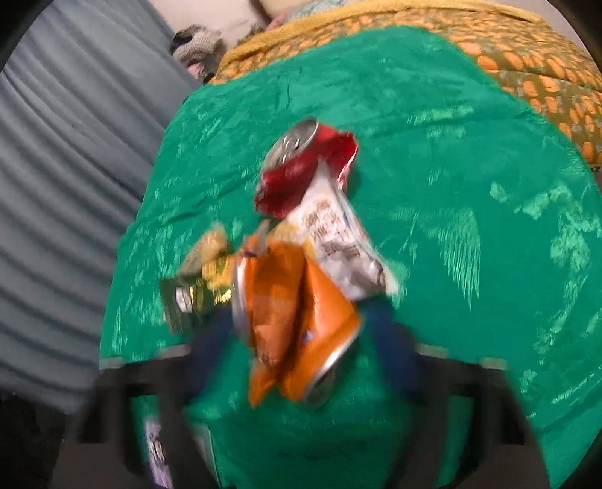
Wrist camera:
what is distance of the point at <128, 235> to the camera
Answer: about 0.337 meters
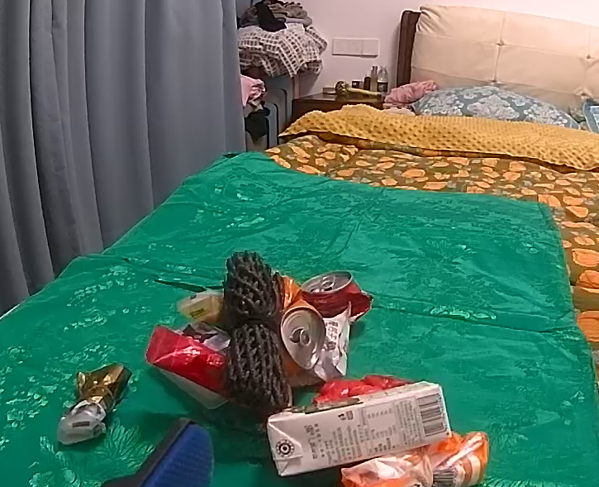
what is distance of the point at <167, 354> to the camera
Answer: about 0.366 meters
